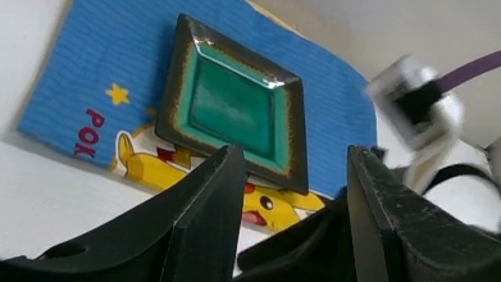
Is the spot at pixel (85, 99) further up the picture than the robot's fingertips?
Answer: yes
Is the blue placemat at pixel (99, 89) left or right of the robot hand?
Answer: left
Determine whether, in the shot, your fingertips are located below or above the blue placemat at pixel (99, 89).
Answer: below
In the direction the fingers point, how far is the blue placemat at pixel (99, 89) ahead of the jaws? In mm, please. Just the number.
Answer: 257
